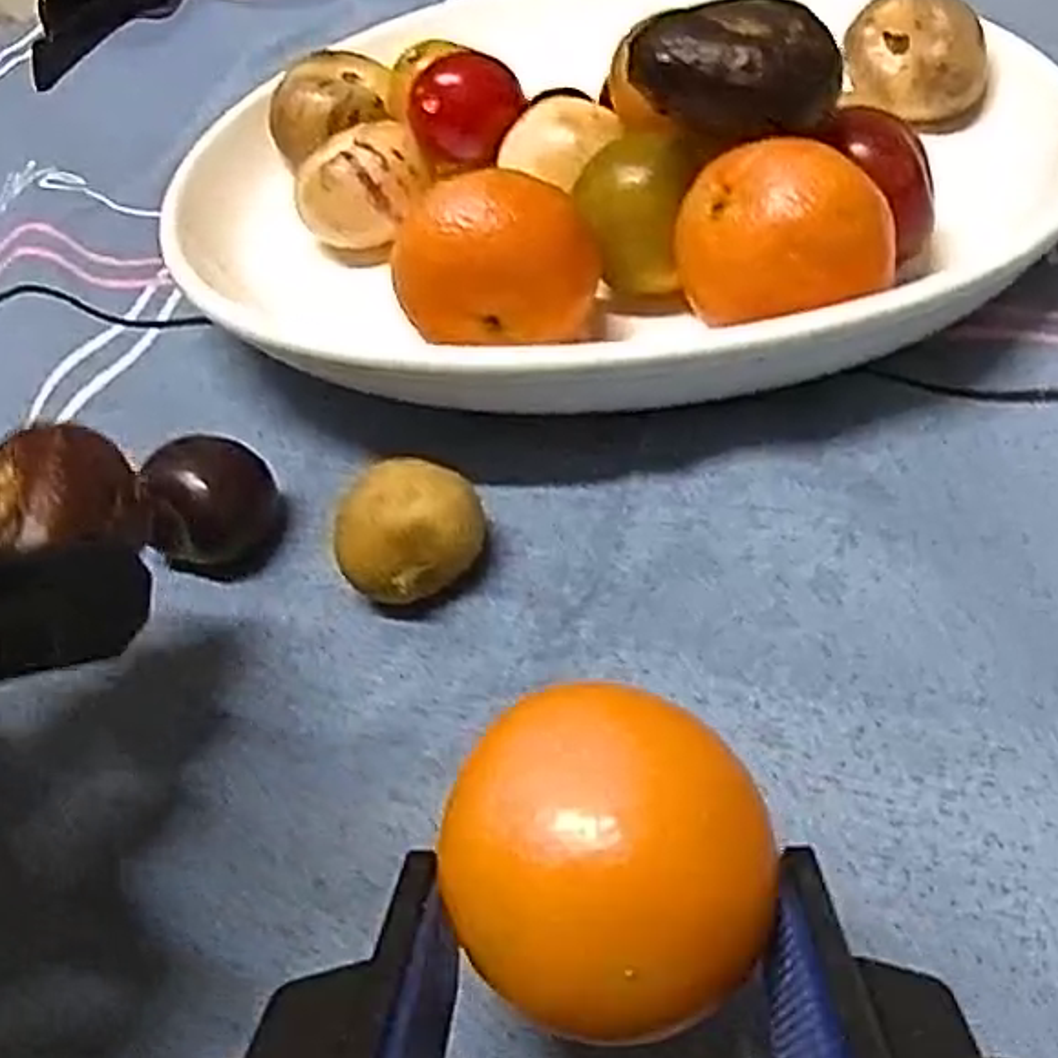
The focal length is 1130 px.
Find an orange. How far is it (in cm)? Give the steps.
Position in the image: (607, 845)
Edges: (480, 738), (731, 989)
Size in pixels = sqrt((731 - 480)^2 + (989 - 738)^2) = 355 px
Real size ≈ 3.4 cm
Distance = focal length * real size / size in pixels = 1130 * 3.4 / 355 = 10.8 cm
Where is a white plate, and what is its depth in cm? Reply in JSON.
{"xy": [1013, 169], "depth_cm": 27.7}
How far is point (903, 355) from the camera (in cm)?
23.9
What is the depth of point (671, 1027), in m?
0.105
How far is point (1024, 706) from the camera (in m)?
0.175
